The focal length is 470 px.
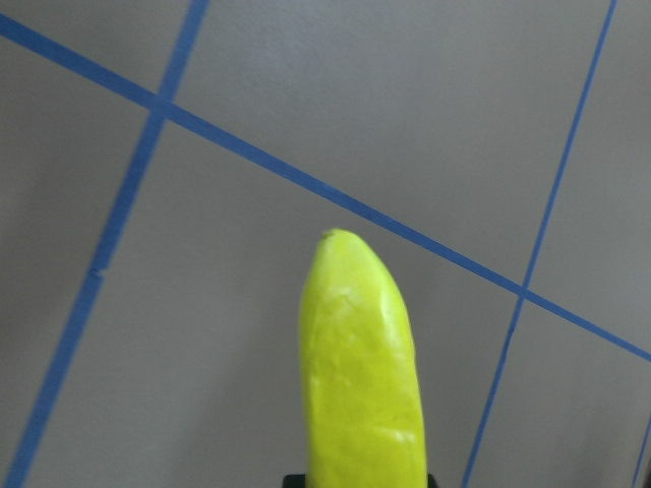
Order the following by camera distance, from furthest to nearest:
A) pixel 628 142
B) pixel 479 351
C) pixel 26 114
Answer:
pixel 628 142 → pixel 479 351 → pixel 26 114

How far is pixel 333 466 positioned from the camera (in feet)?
0.406

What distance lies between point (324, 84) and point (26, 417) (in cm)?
28.2

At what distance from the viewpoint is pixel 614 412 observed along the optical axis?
645 mm

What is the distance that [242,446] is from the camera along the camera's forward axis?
0.340 metres

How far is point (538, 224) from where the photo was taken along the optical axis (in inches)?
19.68

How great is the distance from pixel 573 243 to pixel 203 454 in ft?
1.477

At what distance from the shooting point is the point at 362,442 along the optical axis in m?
0.122

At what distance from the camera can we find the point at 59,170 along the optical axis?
0.259 metres

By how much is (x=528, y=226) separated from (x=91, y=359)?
1.375ft

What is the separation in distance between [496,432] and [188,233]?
39.6cm

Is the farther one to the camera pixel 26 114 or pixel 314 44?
pixel 314 44

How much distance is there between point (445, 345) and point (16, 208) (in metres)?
0.356

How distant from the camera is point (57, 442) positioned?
27.4 cm

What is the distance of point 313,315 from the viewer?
0.134 m

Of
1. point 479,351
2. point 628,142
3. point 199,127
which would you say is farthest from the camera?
point 628,142

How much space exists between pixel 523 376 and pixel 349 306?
1.508 ft

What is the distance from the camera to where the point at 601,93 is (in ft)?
1.758

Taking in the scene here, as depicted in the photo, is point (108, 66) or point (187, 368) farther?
point (187, 368)

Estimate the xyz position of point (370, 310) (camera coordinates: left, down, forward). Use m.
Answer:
(-0.012, 0.018, 0.128)

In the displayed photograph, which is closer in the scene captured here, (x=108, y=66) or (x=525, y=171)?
(x=108, y=66)

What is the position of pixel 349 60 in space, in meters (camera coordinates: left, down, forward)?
(-0.018, -0.138, 0.351)

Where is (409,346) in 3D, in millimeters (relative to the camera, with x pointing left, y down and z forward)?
(-23, 28, 130)
